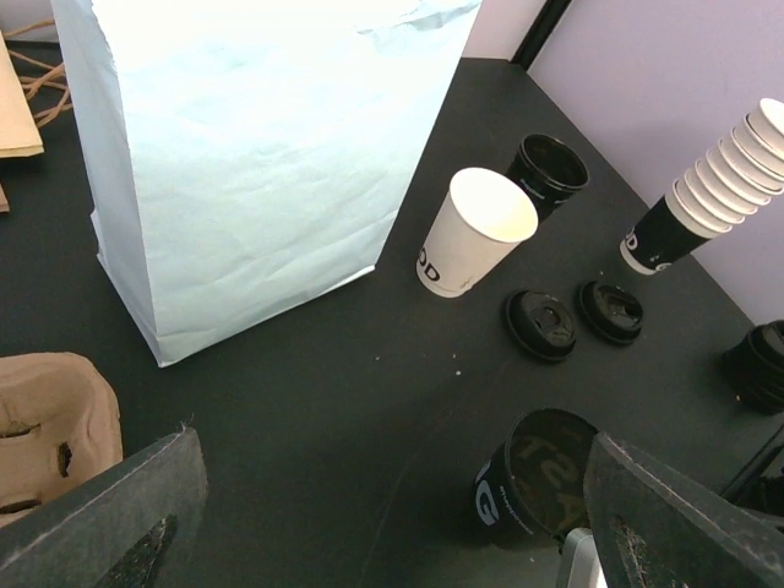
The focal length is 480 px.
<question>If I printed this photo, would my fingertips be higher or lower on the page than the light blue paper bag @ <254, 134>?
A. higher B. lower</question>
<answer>B. lower</answer>
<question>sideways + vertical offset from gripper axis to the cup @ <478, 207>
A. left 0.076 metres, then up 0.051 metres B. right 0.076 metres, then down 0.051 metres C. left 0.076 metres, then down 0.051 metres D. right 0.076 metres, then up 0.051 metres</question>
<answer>B. right 0.076 metres, then down 0.051 metres</answer>
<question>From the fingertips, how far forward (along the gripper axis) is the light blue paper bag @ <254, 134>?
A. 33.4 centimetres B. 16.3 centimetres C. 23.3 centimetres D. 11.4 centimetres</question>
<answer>B. 16.3 centimetres</answer>
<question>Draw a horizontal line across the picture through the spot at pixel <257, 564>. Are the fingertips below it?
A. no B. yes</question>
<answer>A. no</answer>
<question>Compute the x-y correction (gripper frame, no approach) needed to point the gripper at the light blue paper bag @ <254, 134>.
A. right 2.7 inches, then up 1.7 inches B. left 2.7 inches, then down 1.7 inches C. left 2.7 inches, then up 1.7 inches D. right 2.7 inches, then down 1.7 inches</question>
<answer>C. left 2.7 inches, then up 1.7 inches</answer>
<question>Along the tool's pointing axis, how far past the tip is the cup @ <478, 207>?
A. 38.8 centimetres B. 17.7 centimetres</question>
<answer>A. 38.8 centimetres</answer>
